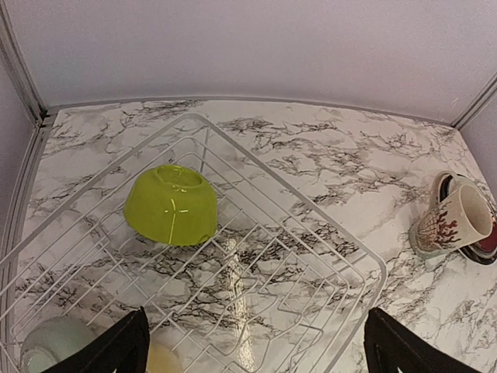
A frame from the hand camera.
[request] If the robot picked up the mug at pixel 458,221, which horizontal direction would it need to carry it to reach the bowl at pixel 172,202?
[reply] Left.
[request] is the bowl at pixel 172,202 less than 0.2 m across
[reply] Yes.
